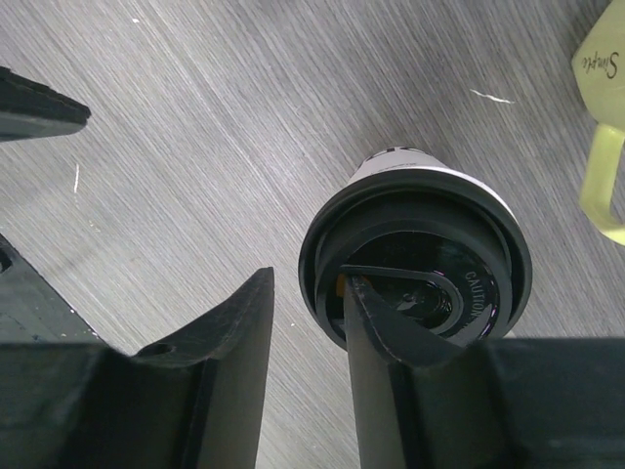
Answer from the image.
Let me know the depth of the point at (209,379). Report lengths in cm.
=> About 6.1 cm.
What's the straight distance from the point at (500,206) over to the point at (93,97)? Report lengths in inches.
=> About 10.4 in.
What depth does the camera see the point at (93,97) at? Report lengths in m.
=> About 0.258 m.
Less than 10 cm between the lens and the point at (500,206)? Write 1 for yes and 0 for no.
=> 0
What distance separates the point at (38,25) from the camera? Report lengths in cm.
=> About 24.5 cm.
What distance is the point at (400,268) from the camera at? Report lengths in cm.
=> About 13.5 cm.
